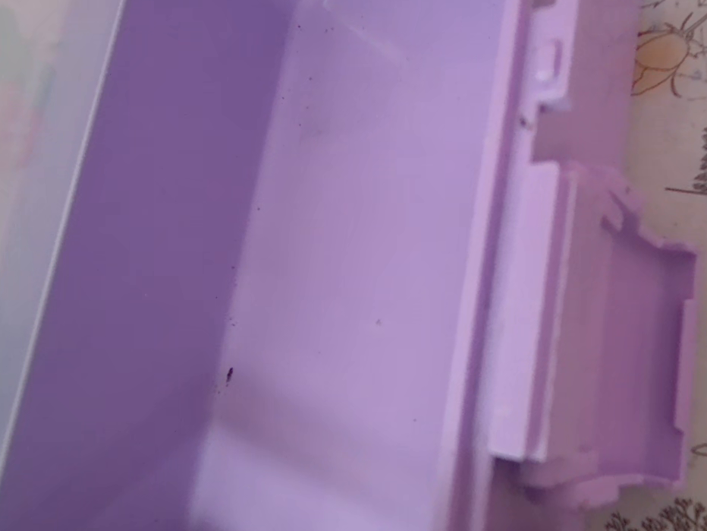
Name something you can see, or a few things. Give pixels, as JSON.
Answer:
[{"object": "square latch", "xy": [631, 342]}]

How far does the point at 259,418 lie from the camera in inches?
7.12

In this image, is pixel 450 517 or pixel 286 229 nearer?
pixel 450 517

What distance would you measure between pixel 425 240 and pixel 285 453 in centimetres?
7.9

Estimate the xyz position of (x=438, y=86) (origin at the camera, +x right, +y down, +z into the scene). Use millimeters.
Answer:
(28, -52, 159)

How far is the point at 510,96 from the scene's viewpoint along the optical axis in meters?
0.078

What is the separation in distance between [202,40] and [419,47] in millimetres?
71

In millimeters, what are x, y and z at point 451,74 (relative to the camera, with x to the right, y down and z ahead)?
(31, -55, 156)

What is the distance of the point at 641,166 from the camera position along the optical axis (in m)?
0.118

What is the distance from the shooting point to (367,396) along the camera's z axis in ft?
0.504

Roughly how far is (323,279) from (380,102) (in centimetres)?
5.8

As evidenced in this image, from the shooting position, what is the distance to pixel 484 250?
0.074 meters

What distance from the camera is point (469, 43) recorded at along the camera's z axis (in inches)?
6.08

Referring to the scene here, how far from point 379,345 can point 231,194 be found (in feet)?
0.266

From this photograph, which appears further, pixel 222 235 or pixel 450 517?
pixel 222 235

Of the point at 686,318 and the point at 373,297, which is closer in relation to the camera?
the point at 686,318

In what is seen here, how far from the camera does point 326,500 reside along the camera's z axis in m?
0.157

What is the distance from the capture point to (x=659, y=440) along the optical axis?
0.099 metres
